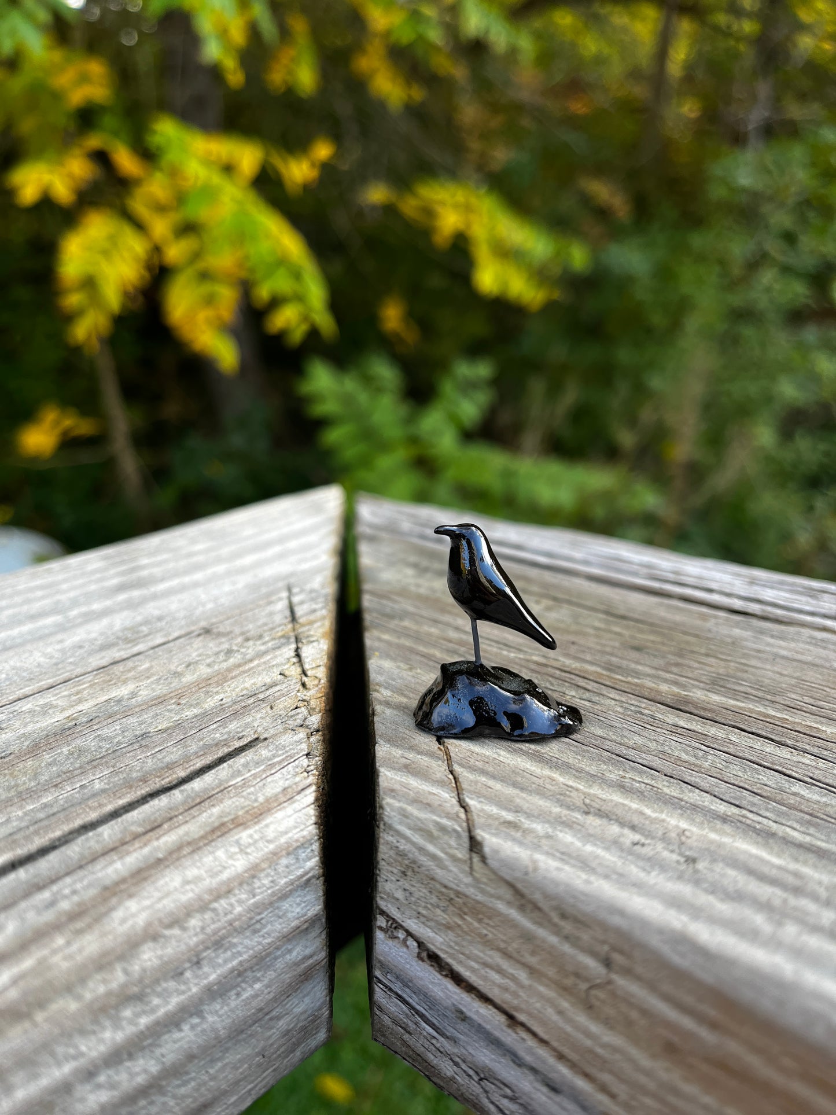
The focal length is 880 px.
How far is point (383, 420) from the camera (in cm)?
118.7
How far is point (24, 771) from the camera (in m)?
0.218
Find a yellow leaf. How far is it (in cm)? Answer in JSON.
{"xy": [99, 272], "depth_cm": 81.5}
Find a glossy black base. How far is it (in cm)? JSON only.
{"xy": [490, 706], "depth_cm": 23.0}
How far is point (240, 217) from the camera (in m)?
0.699
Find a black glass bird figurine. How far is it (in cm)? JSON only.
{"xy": [482, 681], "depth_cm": 23.5}
